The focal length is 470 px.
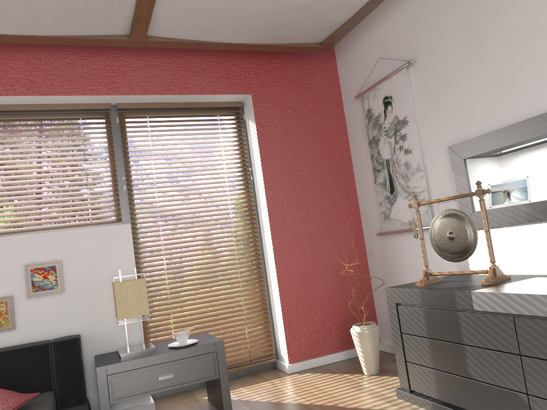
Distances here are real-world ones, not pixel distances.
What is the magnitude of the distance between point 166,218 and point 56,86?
3.76ft

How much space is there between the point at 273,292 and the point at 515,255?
5.66 ft

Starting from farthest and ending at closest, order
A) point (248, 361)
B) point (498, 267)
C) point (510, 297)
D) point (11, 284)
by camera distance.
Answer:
point (248, 361) > point (11, 284) > point (498, 267) > point (510, 297)

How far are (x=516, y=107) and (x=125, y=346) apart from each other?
2.63m

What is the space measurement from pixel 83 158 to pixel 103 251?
729 millimetres

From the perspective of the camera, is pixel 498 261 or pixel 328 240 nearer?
pixel 498 261

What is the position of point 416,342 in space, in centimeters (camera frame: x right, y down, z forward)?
(74, 71, 245)

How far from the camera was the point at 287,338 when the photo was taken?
11.4 feet

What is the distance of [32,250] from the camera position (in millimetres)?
2852

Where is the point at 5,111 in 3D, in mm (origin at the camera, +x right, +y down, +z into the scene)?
(-1798, -629, 3180)

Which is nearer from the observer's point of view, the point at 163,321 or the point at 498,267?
the point at 498,267

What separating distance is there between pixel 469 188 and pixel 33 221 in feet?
9.15

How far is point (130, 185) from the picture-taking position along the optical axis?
11.1 ft

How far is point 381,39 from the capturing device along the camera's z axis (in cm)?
338

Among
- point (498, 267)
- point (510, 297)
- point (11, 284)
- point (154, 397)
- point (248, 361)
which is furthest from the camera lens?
point (248, 361)

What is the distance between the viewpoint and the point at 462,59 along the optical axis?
2710 millimetres

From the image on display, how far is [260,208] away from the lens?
3679 mm

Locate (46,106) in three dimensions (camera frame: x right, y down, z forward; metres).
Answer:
(-1.55, -0.67, 3.23)

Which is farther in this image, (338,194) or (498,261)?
(338,194)

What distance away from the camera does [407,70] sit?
3153mm

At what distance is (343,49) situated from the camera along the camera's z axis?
12.6 ft

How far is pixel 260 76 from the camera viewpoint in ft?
12.1

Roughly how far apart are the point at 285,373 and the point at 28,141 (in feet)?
7.90
